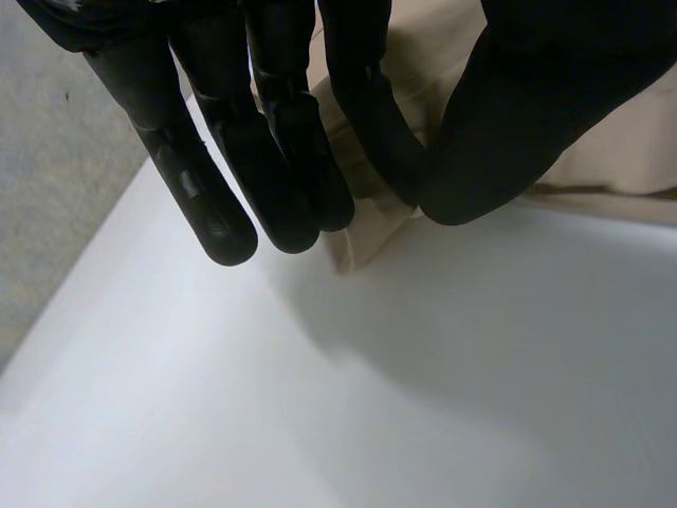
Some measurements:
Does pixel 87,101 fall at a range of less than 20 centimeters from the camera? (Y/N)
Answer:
N
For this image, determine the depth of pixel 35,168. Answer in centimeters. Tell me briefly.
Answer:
The camera sees pixel 35,168 at a depth of 44.9 centimeters.
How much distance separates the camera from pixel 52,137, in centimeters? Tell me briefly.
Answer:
Pixel 52,137 sits 44.9 centimeters from the camera.
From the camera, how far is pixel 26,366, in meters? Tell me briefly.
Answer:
The range from the camera to pixel 26,366 is 0.451 meters.
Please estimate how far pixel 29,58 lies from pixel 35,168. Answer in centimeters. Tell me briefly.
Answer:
The actual distance between pixel 29,58 and pixel 35,168 is close to 11.1 centimeters.
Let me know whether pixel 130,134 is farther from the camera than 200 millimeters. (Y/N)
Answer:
Y
